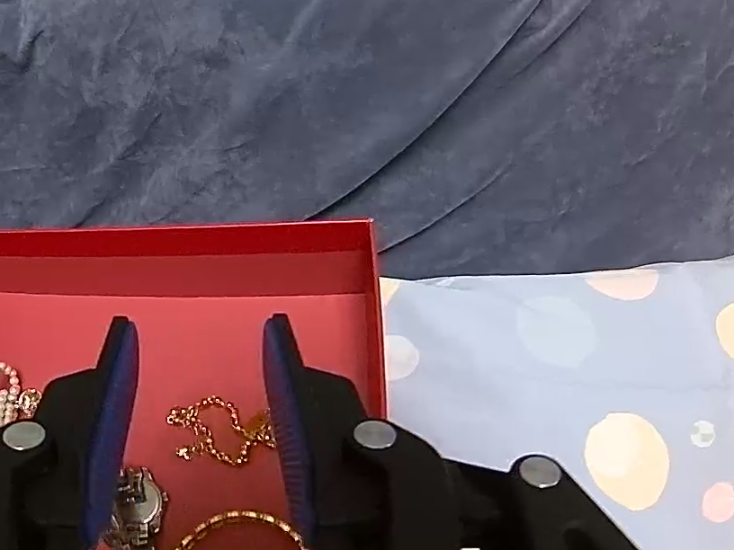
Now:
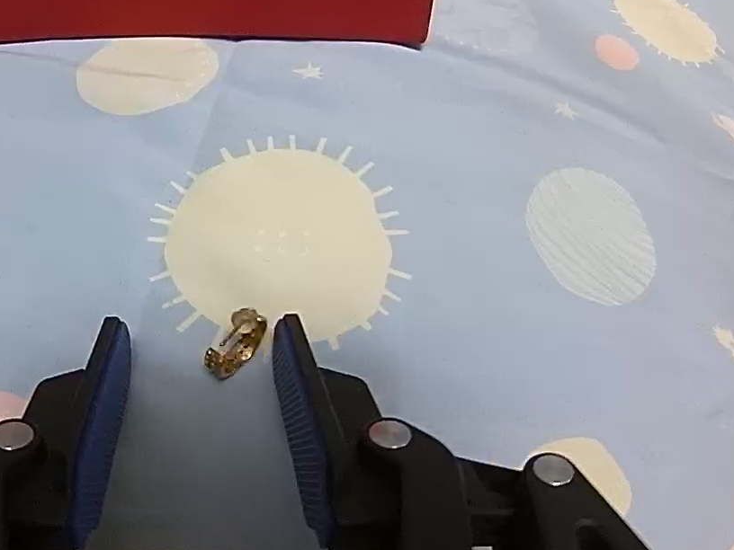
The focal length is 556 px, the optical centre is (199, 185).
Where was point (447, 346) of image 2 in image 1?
out of view
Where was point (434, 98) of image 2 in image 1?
out of view
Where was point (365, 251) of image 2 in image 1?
out of view
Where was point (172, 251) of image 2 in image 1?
out of view
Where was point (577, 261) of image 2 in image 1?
out of view
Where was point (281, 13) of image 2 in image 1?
out of view
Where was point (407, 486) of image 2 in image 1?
on the gripper
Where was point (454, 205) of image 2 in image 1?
out of view
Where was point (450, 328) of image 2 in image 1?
out of view
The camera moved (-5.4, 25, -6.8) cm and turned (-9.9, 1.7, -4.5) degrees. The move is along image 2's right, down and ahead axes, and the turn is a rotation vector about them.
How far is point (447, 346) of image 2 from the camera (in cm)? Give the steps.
Match in image 1: out of view, so can't triangulate
Depth ≈ 12.1 cm
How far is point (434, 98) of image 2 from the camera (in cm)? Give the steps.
Match in image 1: out of view, so can't triangulate
Depth ≈ 17.1 cm
